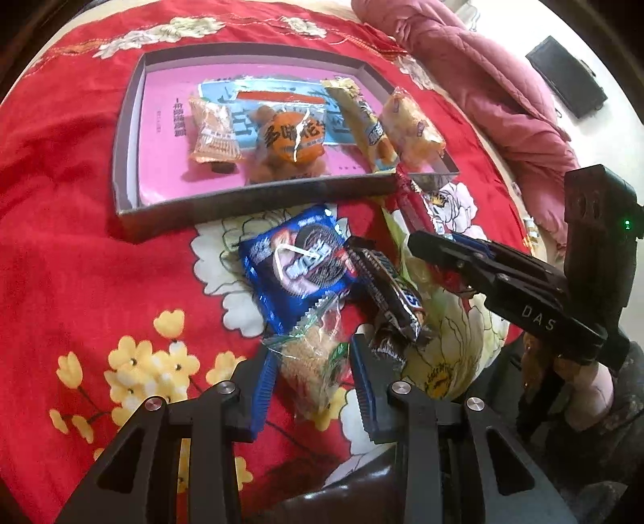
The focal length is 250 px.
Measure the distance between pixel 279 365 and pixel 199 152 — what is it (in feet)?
0.436

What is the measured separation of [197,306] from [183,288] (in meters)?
0.013

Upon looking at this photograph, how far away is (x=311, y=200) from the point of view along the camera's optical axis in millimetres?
161

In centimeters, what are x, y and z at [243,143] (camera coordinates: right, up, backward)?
(-5.6, 10.2, -16.6)

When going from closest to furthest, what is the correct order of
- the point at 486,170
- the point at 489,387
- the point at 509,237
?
the point at 489,387
the point at 509,237
the point at 486,170

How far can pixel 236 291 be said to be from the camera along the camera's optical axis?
13.5 cm

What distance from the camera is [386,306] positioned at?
5.71 inches

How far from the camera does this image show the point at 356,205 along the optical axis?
7.21 inches

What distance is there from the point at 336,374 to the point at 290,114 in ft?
0.520

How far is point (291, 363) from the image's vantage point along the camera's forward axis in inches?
4.11

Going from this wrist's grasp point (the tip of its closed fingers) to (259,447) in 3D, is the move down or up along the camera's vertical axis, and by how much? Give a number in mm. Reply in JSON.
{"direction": "down", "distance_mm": 51}

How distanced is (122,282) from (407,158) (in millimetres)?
260

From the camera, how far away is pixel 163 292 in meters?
0.112

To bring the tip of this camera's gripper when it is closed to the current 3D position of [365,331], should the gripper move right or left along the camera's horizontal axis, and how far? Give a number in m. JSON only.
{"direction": "right", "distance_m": 0.032}

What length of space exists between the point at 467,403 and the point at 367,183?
151mm

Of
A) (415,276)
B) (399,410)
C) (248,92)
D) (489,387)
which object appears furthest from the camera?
(489,387)

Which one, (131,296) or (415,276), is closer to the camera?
(131,296)

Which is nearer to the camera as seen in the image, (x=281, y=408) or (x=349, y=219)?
(x=281, y=408)

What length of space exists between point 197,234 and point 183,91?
0.166m

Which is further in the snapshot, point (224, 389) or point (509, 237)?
point (509, 237)

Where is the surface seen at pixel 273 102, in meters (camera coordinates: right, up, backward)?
(-0.029, 0.118, -0.137)

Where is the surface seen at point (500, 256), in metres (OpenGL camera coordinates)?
(0.140, 0.015, -0.151)

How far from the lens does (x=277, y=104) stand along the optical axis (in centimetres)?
13.8

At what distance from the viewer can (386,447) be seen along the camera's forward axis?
0.142m

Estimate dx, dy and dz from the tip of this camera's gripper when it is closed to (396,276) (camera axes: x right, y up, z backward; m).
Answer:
(0.050, 0.035, -0.018)

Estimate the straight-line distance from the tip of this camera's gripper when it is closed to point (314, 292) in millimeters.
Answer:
26

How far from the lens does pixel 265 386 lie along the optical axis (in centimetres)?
8.5
